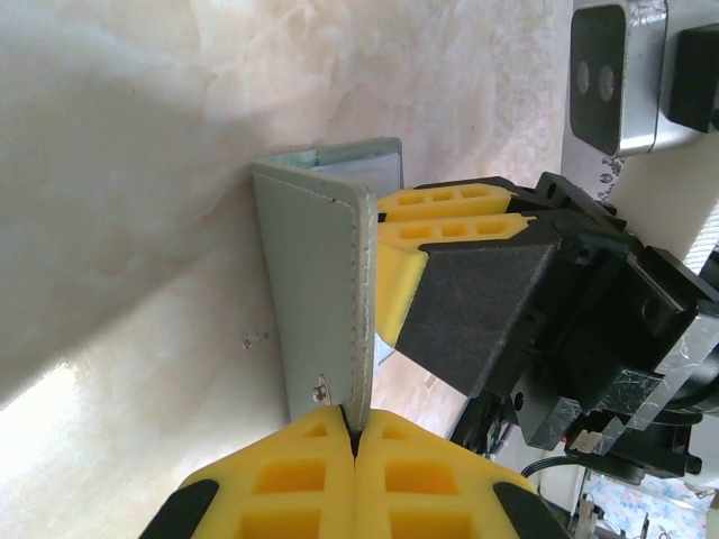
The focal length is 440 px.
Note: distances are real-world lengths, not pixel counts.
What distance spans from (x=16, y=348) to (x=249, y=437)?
83 mm

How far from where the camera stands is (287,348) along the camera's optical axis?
0.137 m

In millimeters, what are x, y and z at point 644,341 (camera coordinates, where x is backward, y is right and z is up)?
(-118, 79, -19)

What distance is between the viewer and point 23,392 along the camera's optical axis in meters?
0.092

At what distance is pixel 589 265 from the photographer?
130 mm

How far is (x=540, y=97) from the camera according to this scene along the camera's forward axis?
0.397m

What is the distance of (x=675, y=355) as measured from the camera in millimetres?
111

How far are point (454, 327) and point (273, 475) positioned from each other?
8.1 cm

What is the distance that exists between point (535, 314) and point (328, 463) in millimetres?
92

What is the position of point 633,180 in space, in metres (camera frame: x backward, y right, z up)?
(-0.147, 0.095, 0.031)

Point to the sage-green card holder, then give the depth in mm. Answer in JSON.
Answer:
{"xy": [315, 292], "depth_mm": 99}

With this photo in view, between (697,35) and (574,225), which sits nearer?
(697,35)

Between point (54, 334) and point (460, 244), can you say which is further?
point (460, 244)

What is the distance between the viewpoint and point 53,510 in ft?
0.333

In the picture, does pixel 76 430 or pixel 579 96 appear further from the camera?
pixel 579 96

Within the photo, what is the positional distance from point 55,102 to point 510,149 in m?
0.326

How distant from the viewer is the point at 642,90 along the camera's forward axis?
0.112m

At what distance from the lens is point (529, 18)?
0.333 meters
